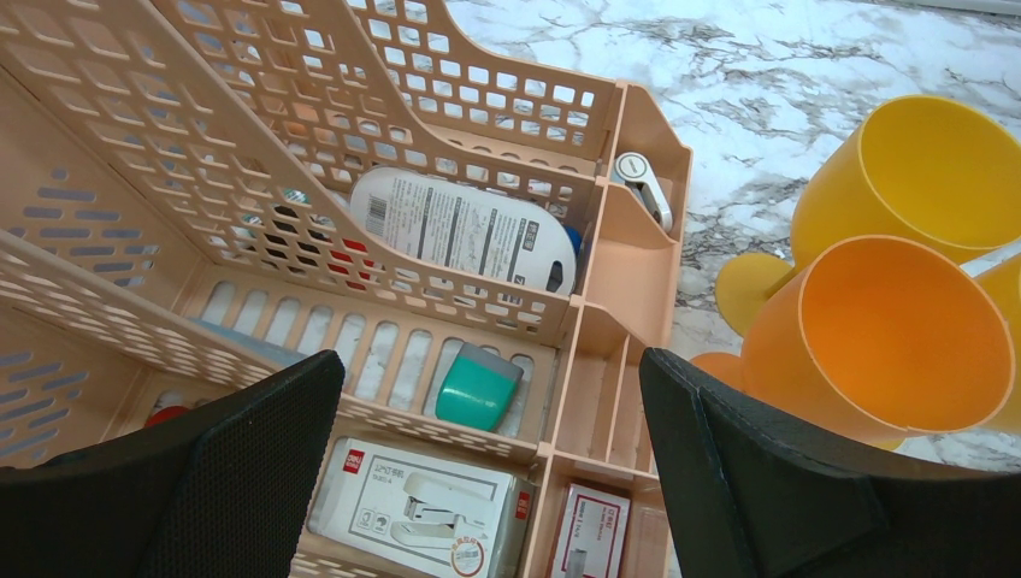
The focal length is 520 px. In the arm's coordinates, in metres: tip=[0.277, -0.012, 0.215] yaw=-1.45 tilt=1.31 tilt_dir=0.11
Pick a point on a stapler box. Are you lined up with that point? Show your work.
Stapler box: at (434, 512)
Where the gripper would land, going straight down: (487, 439)
Gap right in the image ≈ -0.025 m
Gap up in the image ≈ -0.034 m
Image right, in the arm's axes = (cos(yaw), sin(yaw)) = (cos(-1.45), sin(-1.45)) = (0.121, -0.993)
Image up, in the arm's axes = (-sin(yaw), cos(yaw)) = (0.993, 0.121)
Move = gap right * image right + gap up * image up = -0.025 * (0.121, -0.993) + (-0.034) * (0.993, 0.121) = (-0.037, 0.021) m
New position = tip + move = (0.277, -0.012) + (-0.037, 0.021) = (0.240, 0.009) m
Distance to move = sqrt((-0.037)^2 + 0.021^2) = 0.043 m
Lined up (within 0.02 m)? 0.043 >= 0.02, so no
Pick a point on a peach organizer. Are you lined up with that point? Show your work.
Peach organizer: at (204, 114)
Where the gripper would land, going straight down: (487, 439)
Gap right in the image ≈ -0.114 m
Gap up in the image ≈ 0.105 m
Image right, in the arm's axes = (cos(yaw), sin(yaw)) = (cos(-1.45), sin(-1.45)) = (0.121, -0.993)
Image up, in the arm's axes = (-sin(yaw), cos(yaw)) = (0.993, 0.121)
Move = gap right * image right + gap up * image up = -0.114 * (0.121, -0.993) + 0.105 * (0.993, 0.121) = (0.090, 0.126) m
New position = tip + move = (0.277, -0.012) + (0.090, 0.126) = (0.367, 0.114) m
Distance to move = sqrt(0.090^2 + 0.126^2) = 0.155 m
Lined up (within 0.02 m)? 0.155 >= 0.02, so no
